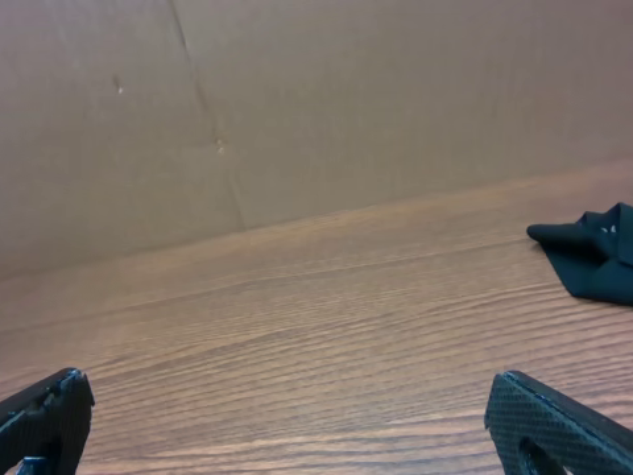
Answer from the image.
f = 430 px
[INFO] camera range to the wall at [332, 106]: 56.1 centimeters
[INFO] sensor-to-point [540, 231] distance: 43.9 centimeters
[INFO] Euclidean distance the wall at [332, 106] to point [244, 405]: 38.7 centimeters
